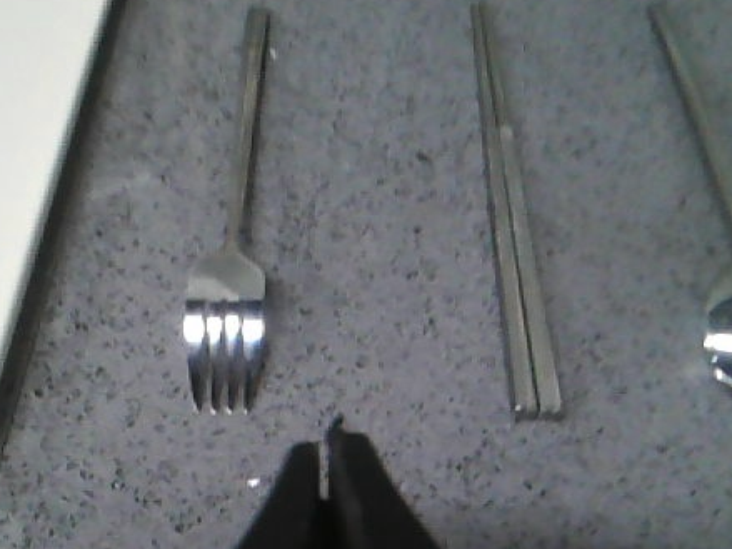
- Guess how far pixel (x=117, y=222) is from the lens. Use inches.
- 11.0in
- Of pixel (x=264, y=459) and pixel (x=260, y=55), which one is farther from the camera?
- pixel (x=260, y=55)
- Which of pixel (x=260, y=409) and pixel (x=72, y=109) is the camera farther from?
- pixel (x=72, y=109)
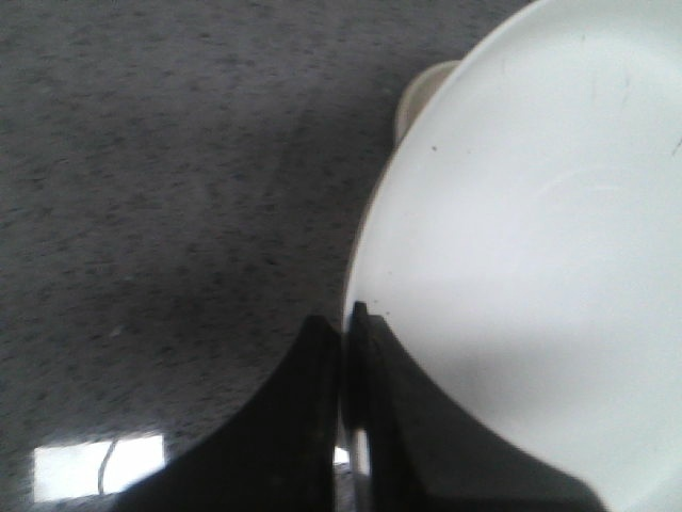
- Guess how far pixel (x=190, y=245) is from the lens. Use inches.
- 9.0in
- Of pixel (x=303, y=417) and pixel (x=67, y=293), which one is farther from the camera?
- pixel (x=67, y=293)
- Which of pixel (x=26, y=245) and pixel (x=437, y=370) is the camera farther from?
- pixel (x=26, y=245)
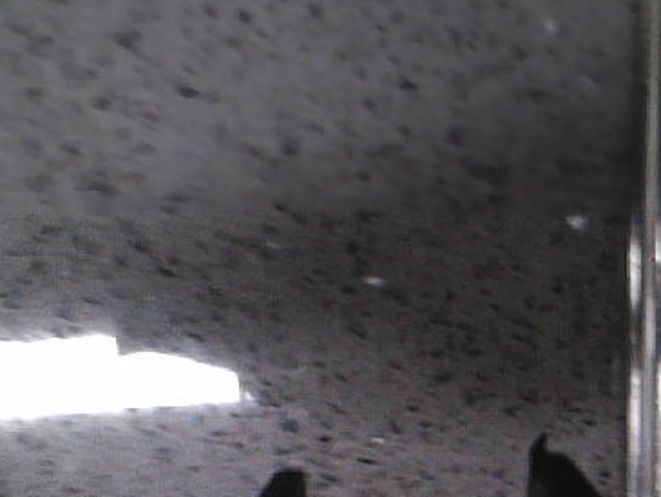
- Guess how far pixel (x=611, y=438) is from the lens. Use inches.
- 7.1in
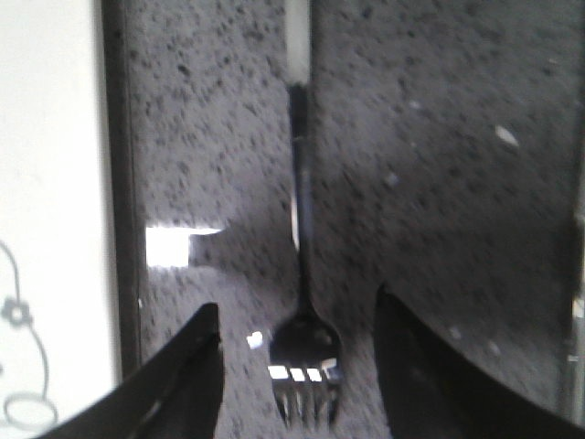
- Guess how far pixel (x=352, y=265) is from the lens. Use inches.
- 6.1in
